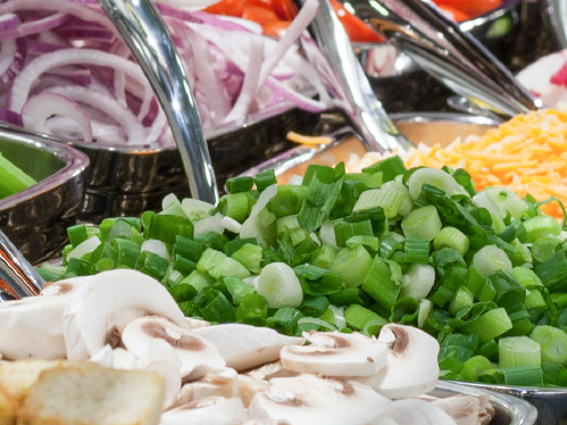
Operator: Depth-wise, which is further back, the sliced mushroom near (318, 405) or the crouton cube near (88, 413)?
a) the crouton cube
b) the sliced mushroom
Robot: b
